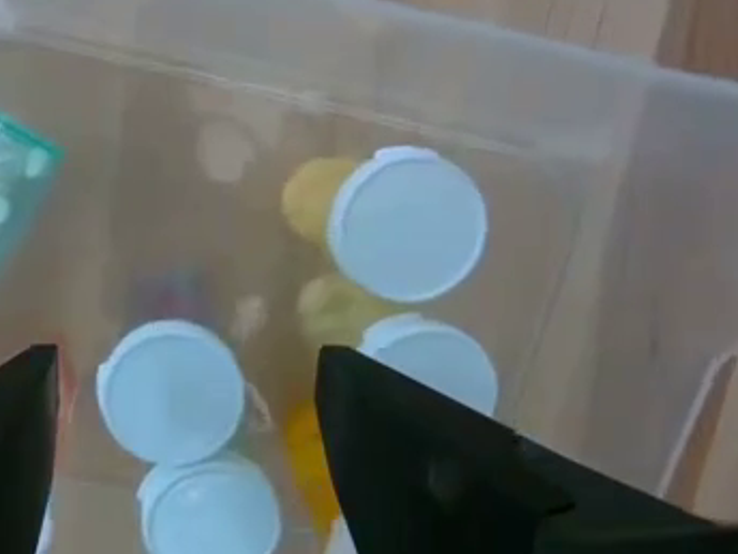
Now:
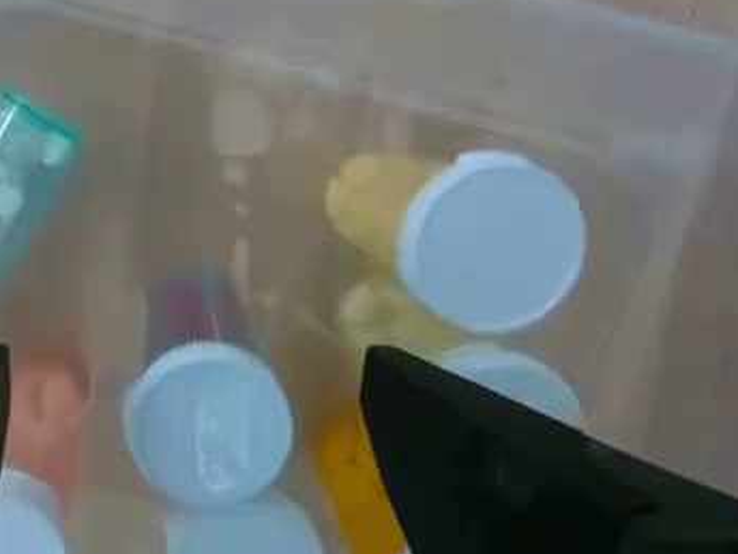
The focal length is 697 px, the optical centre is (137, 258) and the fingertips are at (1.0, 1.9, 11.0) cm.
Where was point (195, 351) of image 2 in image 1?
[159, 326]
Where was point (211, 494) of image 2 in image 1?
[176, 454]
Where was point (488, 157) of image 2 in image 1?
[400, 151]
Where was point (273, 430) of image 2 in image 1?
[228, 394]
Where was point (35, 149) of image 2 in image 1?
[18, 163]
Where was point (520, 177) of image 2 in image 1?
[426, 166]
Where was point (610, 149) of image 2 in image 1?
[533, 148]
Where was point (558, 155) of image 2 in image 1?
[485, 154]
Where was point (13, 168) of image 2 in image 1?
out of view
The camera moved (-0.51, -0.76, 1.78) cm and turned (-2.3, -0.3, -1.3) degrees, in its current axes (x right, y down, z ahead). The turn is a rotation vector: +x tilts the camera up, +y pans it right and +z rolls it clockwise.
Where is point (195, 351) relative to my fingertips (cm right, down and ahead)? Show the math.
In image 1: (159, 326)
Lens distortion: small
Without the rotation = (159, 326) rotated by (2.3, 0.3, 1.3) degrees = (161, 298)
Shift in y = 298 − 351 = -53 px
Pixels from centre = 298 − 258 = 40 px
Depth = (focal length × move down − pixels from centre × move ahead) / shift = (697 × (-0.76) − 40 × 1.78) / (-53) = (-529.72 − 71.2) / (-53) = -600.92 / (-53) = 11.3 cm
Right of the camera = (x − centre x) × depth / focal length = (195 − 137) × 11.3 / 697 = 0.9 cm
Down from the camera = (y − centre y) × depth / focal length = (351 − 258) × 11.3 / 697 = 1.5 cm
Offset = (right, down, depth) − fingertips = (0.9, 1.5, 11.3) − (1.0, 1.9, 11.0) = (-0.1, -0.4, 0.3) cm
Between the fingers? yes
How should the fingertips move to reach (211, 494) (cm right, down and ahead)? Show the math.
In image 1: (176, 454)
Lens distortion: small
Without the rotation = (176, 454) rotated by (2.3, 0.3, 1.3) degrees = (175, 425)
Shift in y = 425 − 494 = -69 px
Pixels from centre = 425 − 258 = 167 px
Depth = (focal length × move down − pixels from centre × move ahead) / shift = (697 × (-0.76) − 167 × 1.78) / (-69) = (-529.72 − 297.26) / (-69) = -826.98 / (-69) = 12.0 cm
Right of the camera = (x − centre x) × depth / focal length = (211 − 137) × 12.0 / 697 = 1.3 cm
Down from the camera = (y − centre y) × depth / focal length = (494 − 258) × 12.0 / 697 = 4.1 cm
Offset = (right, down, depth) − fingertips = (1.3, 4.1, 12.0) − (1.0, 1.9, 11.0) = (0.3, 2.2, 1.0) cm
Between the fingers? no
